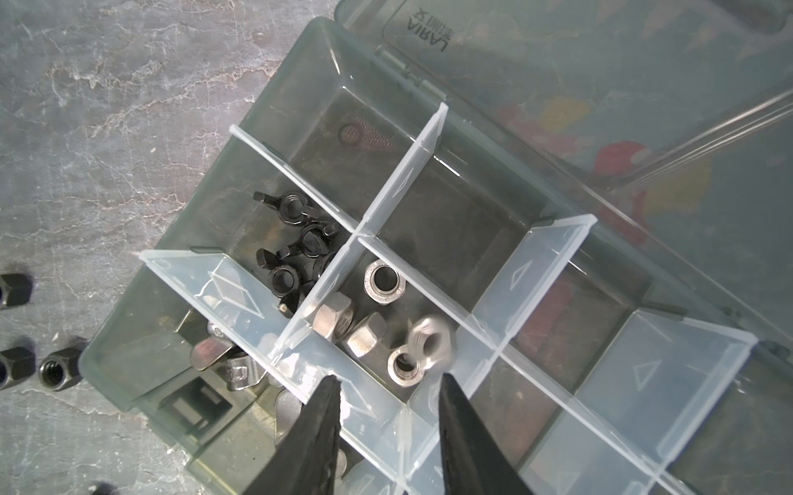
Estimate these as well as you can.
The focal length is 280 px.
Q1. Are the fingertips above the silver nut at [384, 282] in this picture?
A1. no

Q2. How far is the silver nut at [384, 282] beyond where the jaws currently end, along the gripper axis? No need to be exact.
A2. 3 in

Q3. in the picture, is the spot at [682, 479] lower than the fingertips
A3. yes

